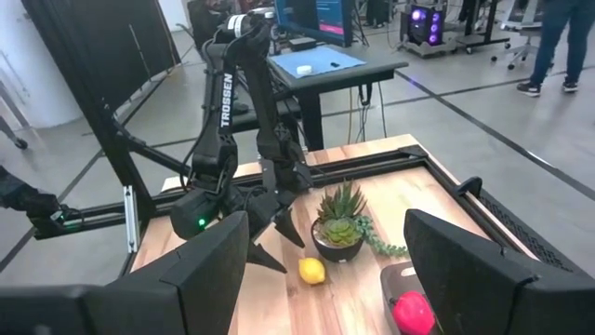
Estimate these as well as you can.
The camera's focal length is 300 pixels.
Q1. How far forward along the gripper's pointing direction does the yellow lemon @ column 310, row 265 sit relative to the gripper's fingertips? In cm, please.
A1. 34 centimeters.

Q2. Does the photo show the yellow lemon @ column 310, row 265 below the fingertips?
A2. Yes.

